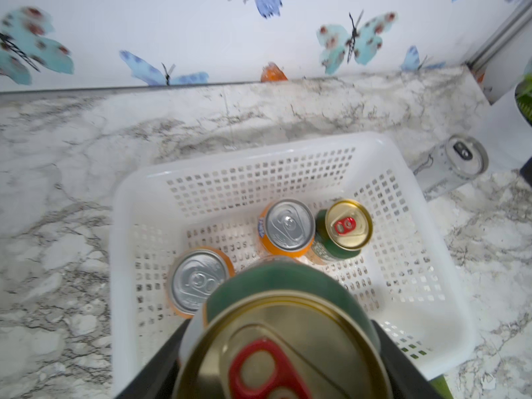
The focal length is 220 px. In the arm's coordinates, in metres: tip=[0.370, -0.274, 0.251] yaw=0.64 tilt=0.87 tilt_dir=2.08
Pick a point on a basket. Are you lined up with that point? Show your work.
Basket: pixel (265, 148)
Spot straight below the gripper: (251, 311)
Offset right in the picture ≈ 0.005 m
Offset up in the picture ≈ 0.174 m
Picture right, in the arm's axes = (cos(yaw), sin(yaw)) = (cos(0.64), sin(0.64)) = (0.802, 0.597)
Picture up, in the arm's axes = (-sin(yaw), cos(yaw)) = (-0.597, 0.802)
Move = offset right × picture right + offset up × picture up = 0.005 × (0.802, 0.597) + 0.174 × (-0.597, 0.802) = (-0.100, 0.143) m
Goal = tip + move = (0.370, -0.274) + (-0.100, 0.143) = (0.270, -0.131) m
Distance to move = √((-0.100)² + 0.143²) = 0.174 m
Lined up (within 0.02 m)? 0.174 ≥ 0.02, so no
